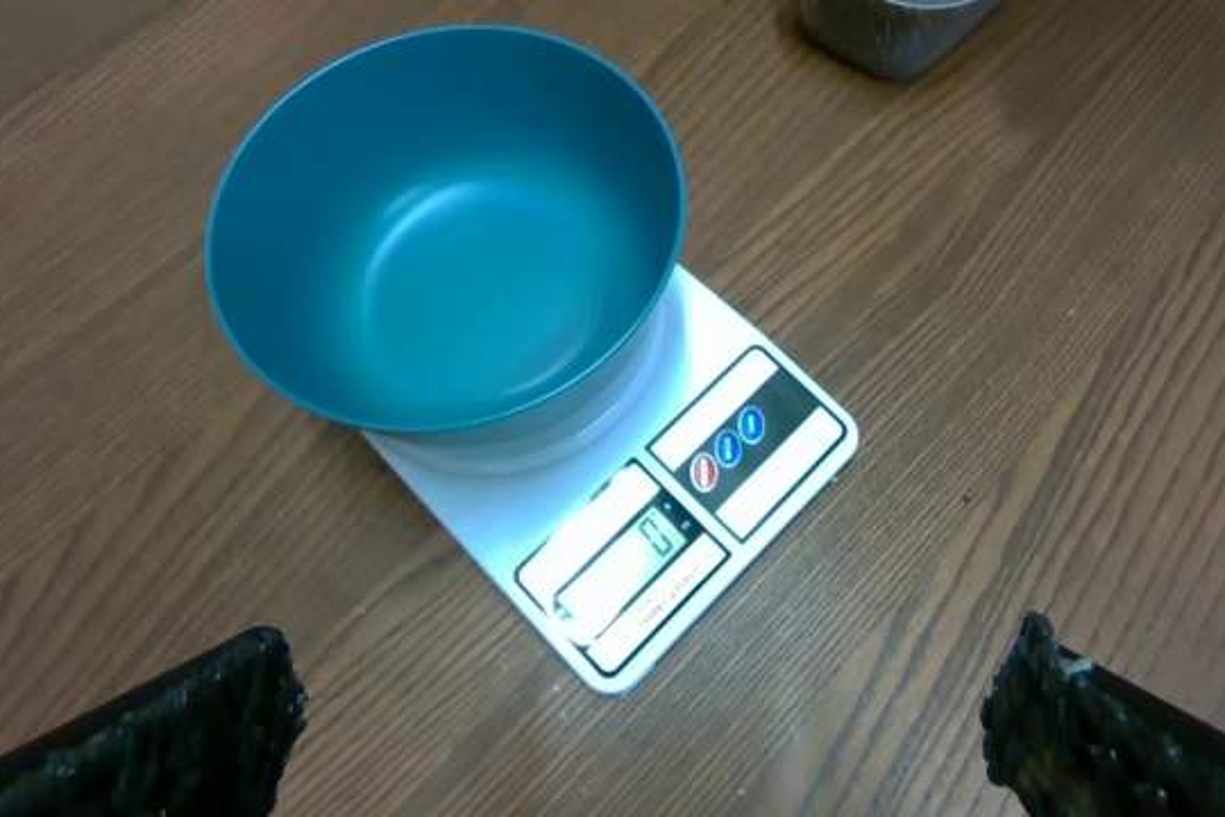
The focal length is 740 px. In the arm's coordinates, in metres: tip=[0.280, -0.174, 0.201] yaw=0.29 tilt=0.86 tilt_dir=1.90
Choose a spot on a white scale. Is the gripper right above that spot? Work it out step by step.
White scale: at (774, 432)
Going straight down, the gripper lands at: (678, 708)
Offset right in the image ≈ 0.040 m
Offset up in the image ≈ 0.107 m
Image right, in the arm's axes = (cos(yaw), sin(yaw)) = (cos(0.29), sin(0.29)) = (0.958, 0.286)
Image up, in the arm's axes = (-sin(yaw), cos(yaw)) = (-0.286, 0.958)
Move = offset right · image right + offset up · image up = 0.040 · (0.958, 0.286) + 0.107 · (-0.286, 0.958) = (0.008, 0.114) m
New position = tip + move = (0.280, -0.174) + (0.008, 0.114) = (0.288, -0.060) m
Length of the move = √(0.008² + 0.114²) = 0.114 m
Lined up (within 0.02 m)? 0.114 ≥ 0.02, so no
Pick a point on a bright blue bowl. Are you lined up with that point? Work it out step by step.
Bright blue bowl: at (448, 228)
Going straight down, the gripper lands at: (678, 708)
Offset right in the image ≈ -0.100 m
Offset up in the image ≈ 0.195 m
Image right, in the arm's axes = (cos(yaw), sin(yaw)) = (cos(0.29), sin(0.29)) = (0.958, 0.286)
Image up, in the arm's axes = (-sin(yaw), cos(yaw)) = (-0.286, 0.958)
Move = offset right · image right + offset up · image up = -0.100 · (0.958, 0.286) + 0.195 · (-0.286, 0.958) = (-0.152, 0.158) m
New position = tip + move = (0.280, -0.174) + (-0.152, 0.158) = (0.128, -0.016) m
Length of the move = √((-0.152)² + 0.158²) = 0.219 m
Lined up (within 0.02 m)? 0.219 ≥ 0.02, so no
